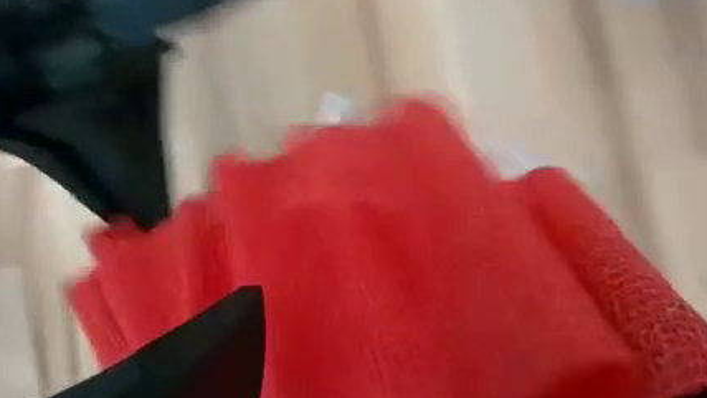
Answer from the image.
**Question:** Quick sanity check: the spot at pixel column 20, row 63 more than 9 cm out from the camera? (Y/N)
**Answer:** Y

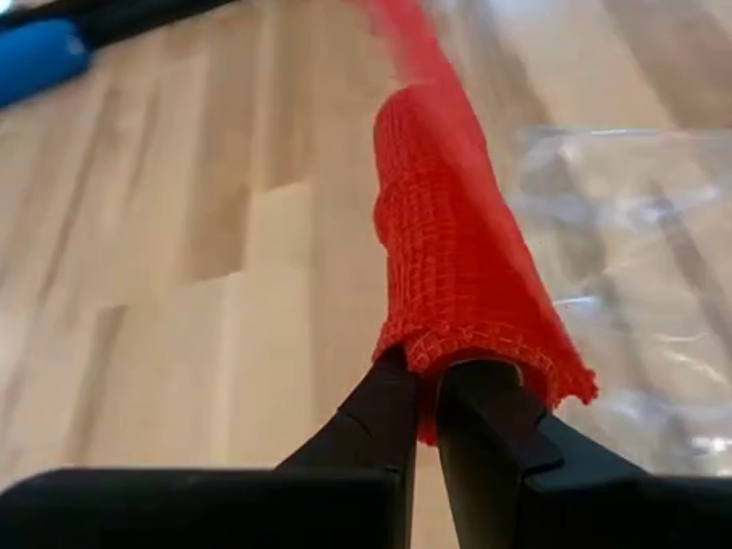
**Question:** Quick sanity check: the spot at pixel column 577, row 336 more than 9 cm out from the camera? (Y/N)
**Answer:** Y

